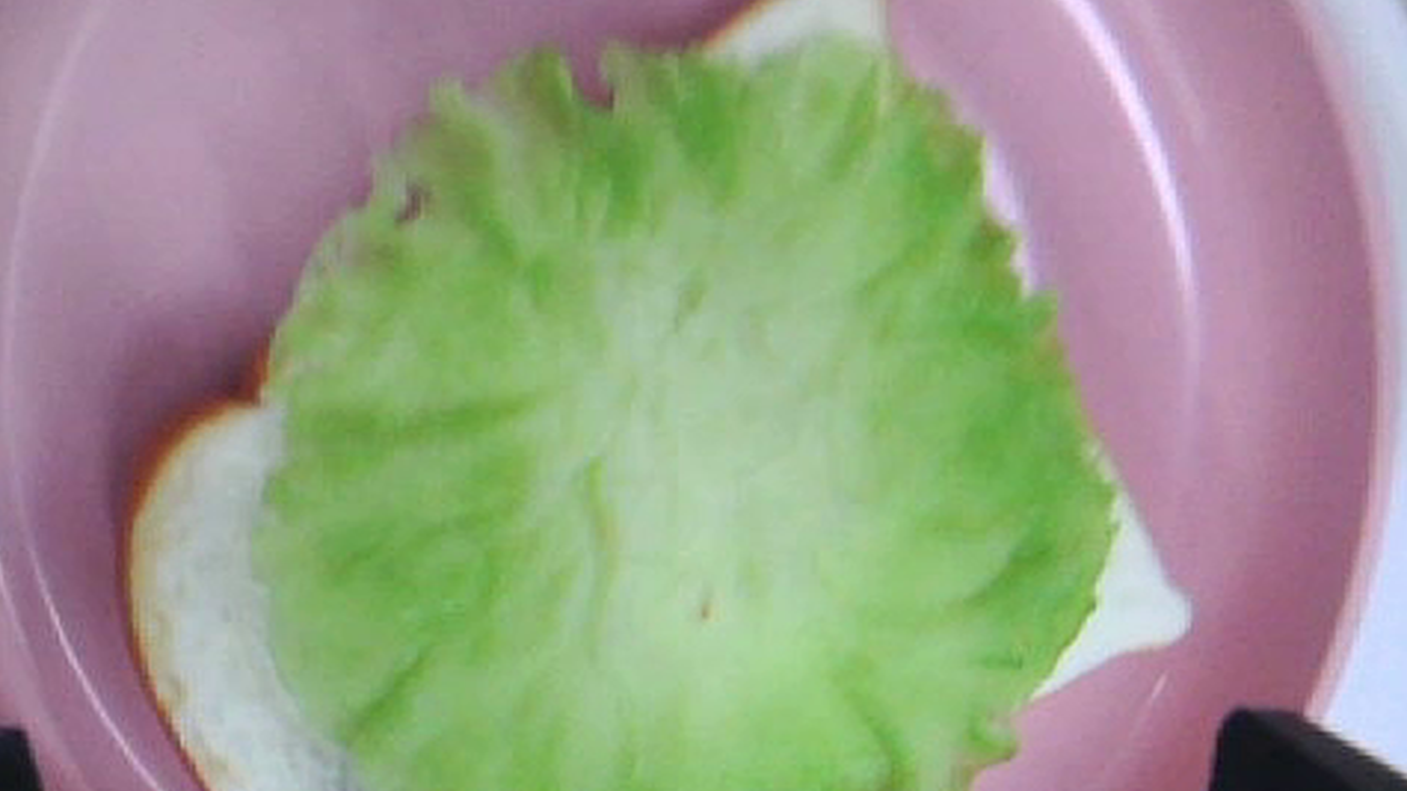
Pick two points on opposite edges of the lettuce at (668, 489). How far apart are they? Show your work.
Real size ≈ 11.5 cm
Edges: (265, 506), (1100, 471)
Size in the image = √((1100 − 265)² + (506 − 471)²) = 836 px
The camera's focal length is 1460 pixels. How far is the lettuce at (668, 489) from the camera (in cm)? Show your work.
Depth = focal length × real size ÷ size in the image = 1460 × 11.5 ÷ 836 = 20.1 cm
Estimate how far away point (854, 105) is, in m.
0.195
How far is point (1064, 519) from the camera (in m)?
0.207
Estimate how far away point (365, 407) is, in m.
0.184
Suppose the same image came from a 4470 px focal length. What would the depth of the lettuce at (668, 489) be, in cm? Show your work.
Depth = focal length × real size ÷ size in the image = 4470 × 11.5 ÷ 836 = 61.5 cm
